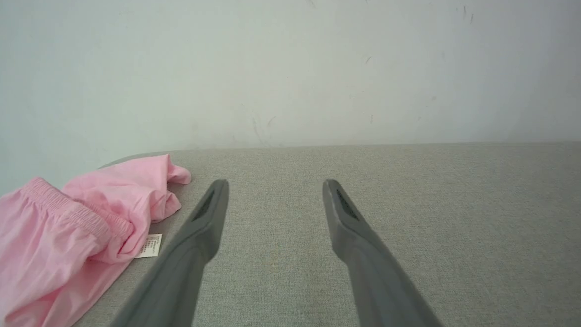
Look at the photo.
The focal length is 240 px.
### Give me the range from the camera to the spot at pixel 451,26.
43.9 centimetres

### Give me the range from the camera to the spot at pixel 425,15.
42.8 centimetres

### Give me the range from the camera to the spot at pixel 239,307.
21.0 centimetres

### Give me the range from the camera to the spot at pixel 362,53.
47.0 centimetres

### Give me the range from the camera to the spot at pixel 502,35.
44.5 centimetres

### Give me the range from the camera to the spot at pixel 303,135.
57.9 centimetres

